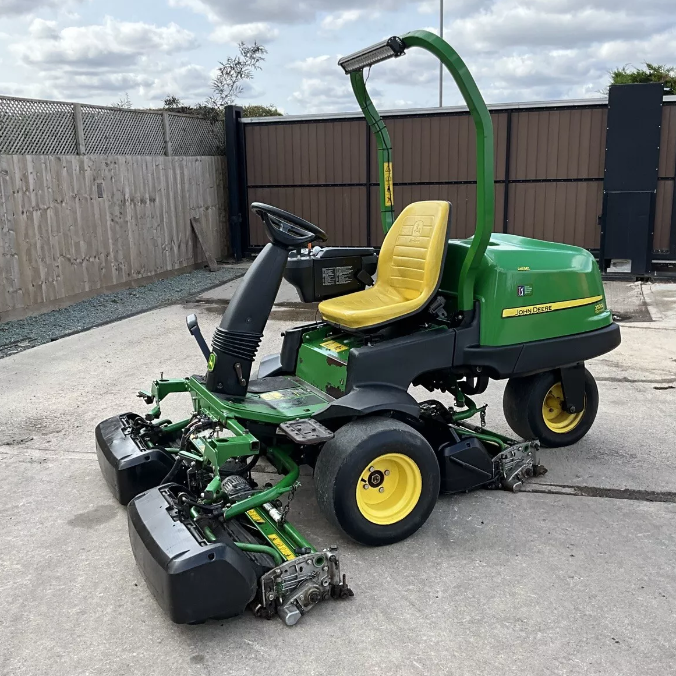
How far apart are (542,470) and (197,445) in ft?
6.15

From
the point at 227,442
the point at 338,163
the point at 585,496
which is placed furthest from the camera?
the point at 338,163

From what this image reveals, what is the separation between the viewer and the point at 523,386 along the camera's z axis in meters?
4.04

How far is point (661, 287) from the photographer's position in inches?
371

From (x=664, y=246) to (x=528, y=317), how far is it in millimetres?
7656

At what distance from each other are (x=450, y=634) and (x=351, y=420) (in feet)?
3.48

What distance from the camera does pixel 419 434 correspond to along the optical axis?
3.16 meters

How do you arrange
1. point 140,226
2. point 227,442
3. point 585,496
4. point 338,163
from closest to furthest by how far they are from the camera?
point 227,442
point 585,496
point 140,226
point 338,163

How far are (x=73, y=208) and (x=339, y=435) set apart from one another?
6543 mm

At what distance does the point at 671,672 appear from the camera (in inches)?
90.0

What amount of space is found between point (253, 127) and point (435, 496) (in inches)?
396

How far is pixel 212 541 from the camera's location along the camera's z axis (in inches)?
102

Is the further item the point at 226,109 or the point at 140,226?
the point at 226,109

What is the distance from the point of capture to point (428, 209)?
3674 mm

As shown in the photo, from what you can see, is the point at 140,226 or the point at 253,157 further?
the point at 253,157

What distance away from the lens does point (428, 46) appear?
3.13m

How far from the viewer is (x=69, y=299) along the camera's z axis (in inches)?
333

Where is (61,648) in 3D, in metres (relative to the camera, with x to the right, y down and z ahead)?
(-0.98, 1.10, 2.47)

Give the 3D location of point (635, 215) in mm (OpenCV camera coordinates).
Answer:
(4232, -1739, 9945)

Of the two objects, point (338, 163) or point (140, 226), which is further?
point (338, 163)

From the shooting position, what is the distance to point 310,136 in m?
11.7

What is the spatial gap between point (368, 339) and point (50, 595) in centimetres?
180

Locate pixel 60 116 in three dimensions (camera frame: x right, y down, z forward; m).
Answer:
(-3.29, -2.64, 8.31)
